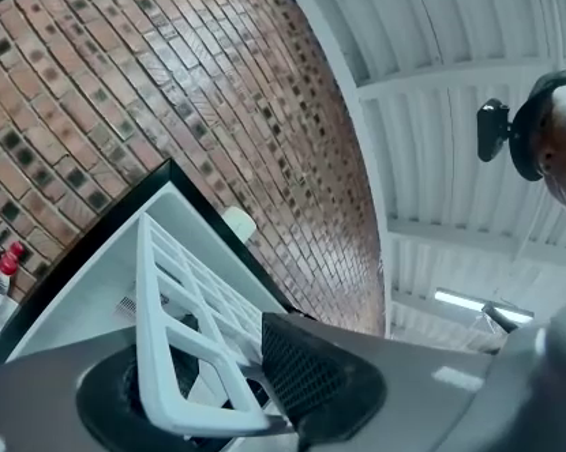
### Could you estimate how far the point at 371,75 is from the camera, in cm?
136.5 centimeters

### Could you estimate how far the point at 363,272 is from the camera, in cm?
186.0 centimeters

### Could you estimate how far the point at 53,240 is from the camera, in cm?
30.2 centimeters

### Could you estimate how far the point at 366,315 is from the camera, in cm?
231.1 centimeters

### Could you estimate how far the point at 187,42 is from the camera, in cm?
46.9 centimeters

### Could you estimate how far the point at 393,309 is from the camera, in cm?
401.8 centimeters

